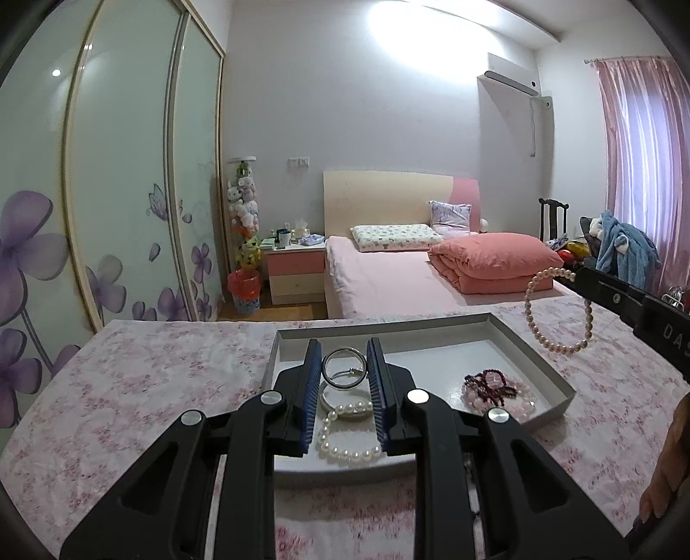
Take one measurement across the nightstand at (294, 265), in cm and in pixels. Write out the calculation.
True span ~ 46.9 cm
Edges: (293, 244), (298, 302)
Span in the image = sqrt((298 - 293)**2 + (302 - 244)**2) = 58 px
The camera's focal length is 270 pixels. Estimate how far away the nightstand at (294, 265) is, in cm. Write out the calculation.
Distance = focal length * true span / span in the image = 270 * 46.9 / 58 = 218.3 cm
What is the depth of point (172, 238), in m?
1.28
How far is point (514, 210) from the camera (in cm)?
244.8
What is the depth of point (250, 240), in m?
2.05
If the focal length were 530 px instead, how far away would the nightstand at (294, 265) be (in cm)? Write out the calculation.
Distance = focal length * true span / span in the image = 530 * 46.9 / 58 = 428.6 cm
